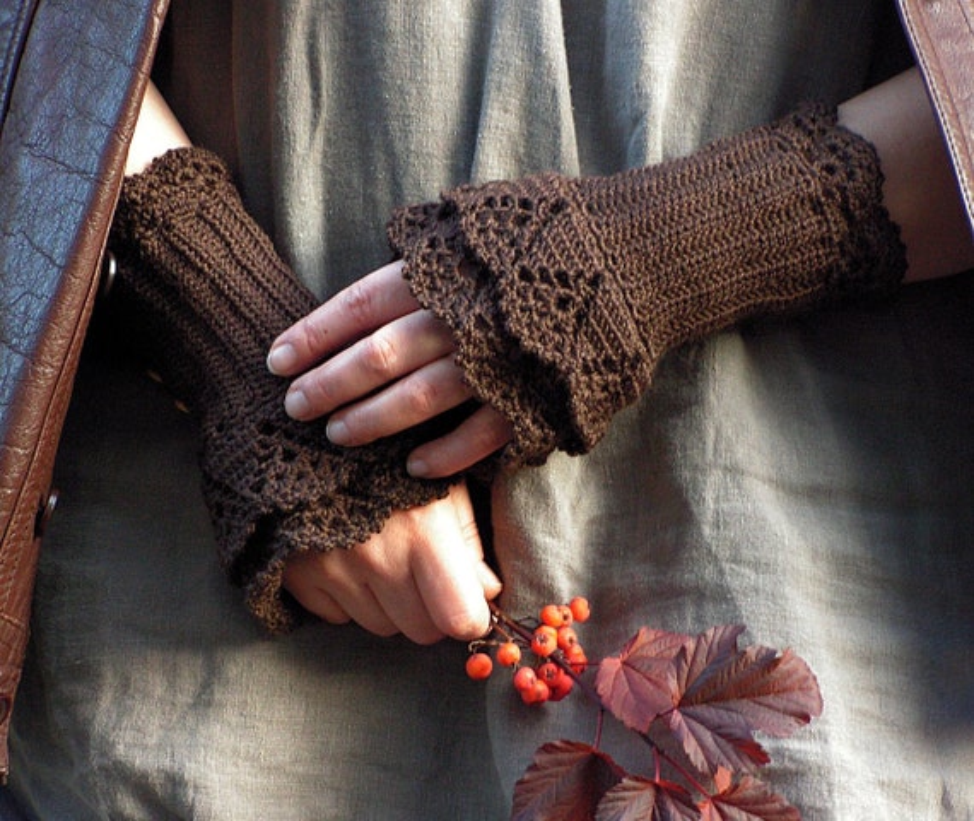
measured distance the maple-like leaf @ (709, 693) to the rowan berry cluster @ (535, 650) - 8.9 centimeters
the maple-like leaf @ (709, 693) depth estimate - 68.4 centimeters
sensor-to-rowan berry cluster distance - 72.7 centimeters
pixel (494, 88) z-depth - 76.2 centimeters
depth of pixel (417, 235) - 73.1 centimeters
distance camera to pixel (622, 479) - 76.9 centimeters
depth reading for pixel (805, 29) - 77.7 centimeters
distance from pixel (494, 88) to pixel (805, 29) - 16.4 centimeters
